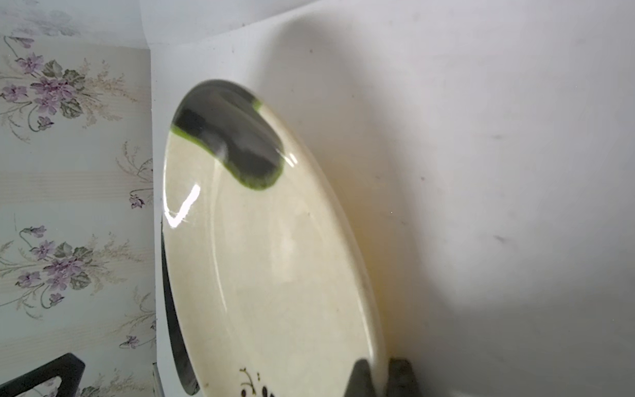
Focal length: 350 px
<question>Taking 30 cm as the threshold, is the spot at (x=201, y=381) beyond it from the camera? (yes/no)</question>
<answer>No</answer>
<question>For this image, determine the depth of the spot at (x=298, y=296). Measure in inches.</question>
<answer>5.3 in</answer>
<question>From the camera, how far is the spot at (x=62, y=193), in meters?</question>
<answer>0.553 m</answer>
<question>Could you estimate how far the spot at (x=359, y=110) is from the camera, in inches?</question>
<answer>4.0 in</answer>
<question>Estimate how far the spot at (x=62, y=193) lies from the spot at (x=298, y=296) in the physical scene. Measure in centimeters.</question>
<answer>54.2 cm</answer>
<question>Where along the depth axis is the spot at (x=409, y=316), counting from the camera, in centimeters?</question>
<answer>9.3 cm</answer>
